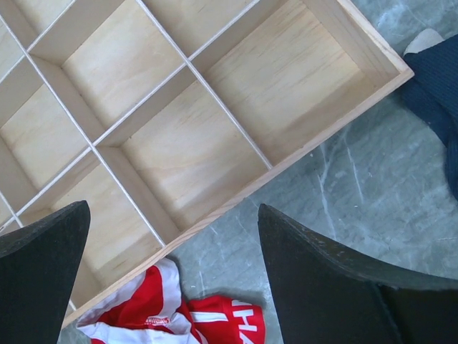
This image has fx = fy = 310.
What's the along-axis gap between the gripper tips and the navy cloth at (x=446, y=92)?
9.2 cm.

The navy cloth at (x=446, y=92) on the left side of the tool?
No.

